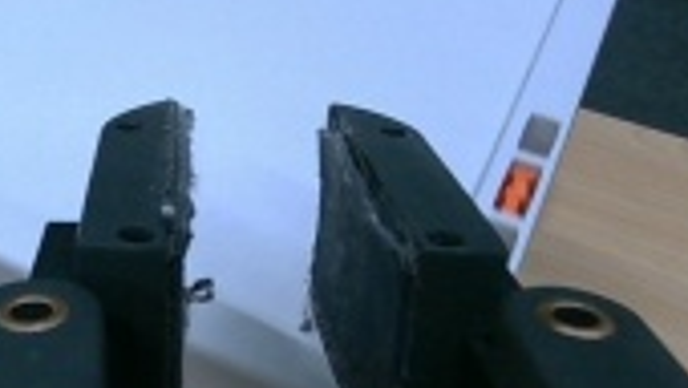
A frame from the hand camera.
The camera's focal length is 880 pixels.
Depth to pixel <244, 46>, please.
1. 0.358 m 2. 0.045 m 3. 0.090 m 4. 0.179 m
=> 4.
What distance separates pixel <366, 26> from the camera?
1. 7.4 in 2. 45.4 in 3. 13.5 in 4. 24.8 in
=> 1.
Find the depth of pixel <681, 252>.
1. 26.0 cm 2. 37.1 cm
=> 2.
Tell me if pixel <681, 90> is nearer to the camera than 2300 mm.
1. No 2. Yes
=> 2.
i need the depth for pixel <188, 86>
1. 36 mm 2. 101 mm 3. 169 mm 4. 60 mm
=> 3.
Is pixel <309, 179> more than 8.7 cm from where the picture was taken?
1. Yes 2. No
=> 1.
